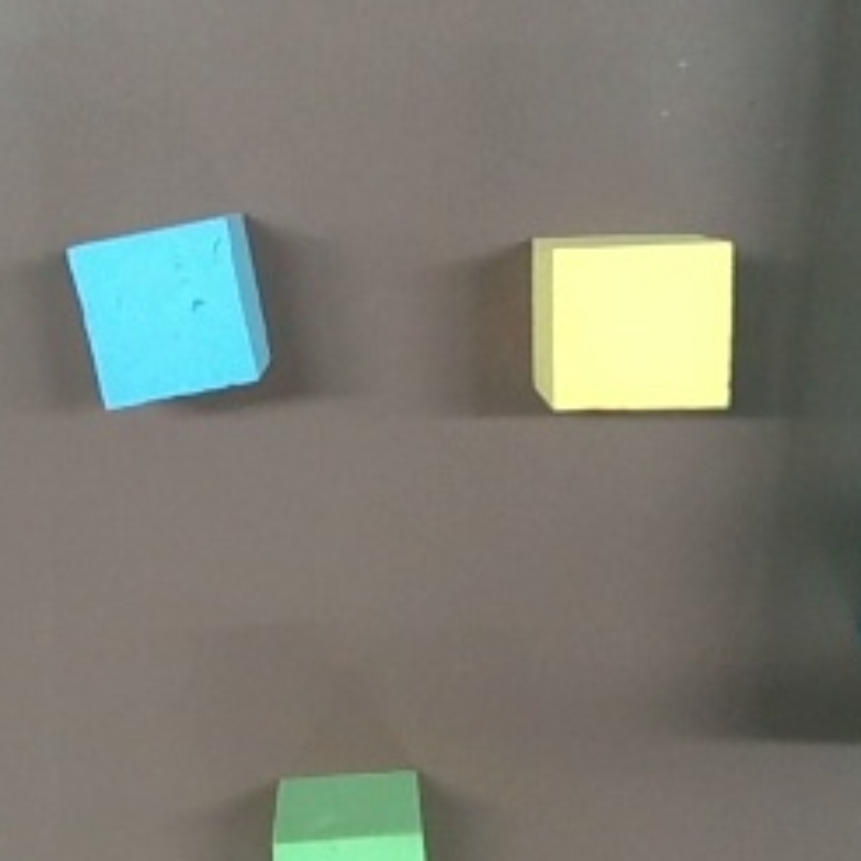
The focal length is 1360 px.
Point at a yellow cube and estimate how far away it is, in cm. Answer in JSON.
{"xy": [631, 309], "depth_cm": 48.1}
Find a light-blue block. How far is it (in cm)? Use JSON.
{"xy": [169, 299], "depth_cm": 48.6}
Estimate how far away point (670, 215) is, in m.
0.533
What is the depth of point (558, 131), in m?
0.526
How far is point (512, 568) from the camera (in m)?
0.568
